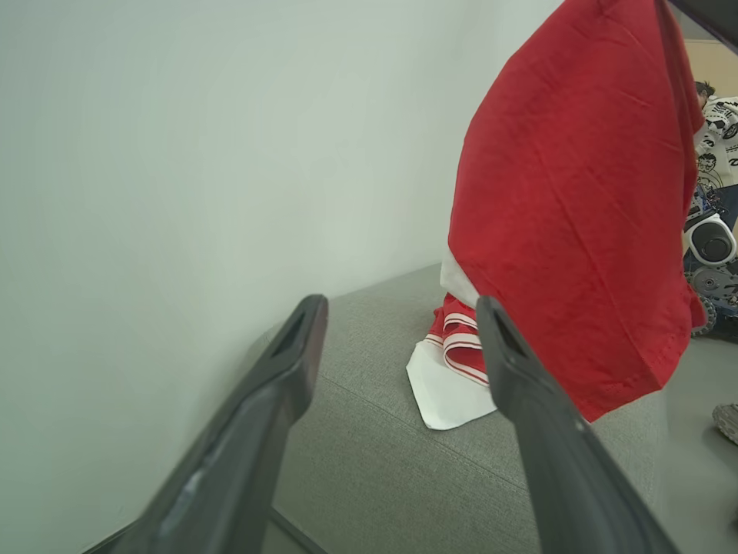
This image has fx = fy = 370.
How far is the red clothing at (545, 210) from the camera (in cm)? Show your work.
Actual span ≈ 15.2 cm
Opposite edges: (453, 210), (686, 210)
Span in the image = 686 - 453 = 233 px
Distance = focal length × actual span / span in the image = 370 × 15.2 / 233 = 24.1 cm
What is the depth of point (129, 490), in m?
0.51
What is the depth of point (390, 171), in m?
0.74
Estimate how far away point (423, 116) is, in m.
0.77
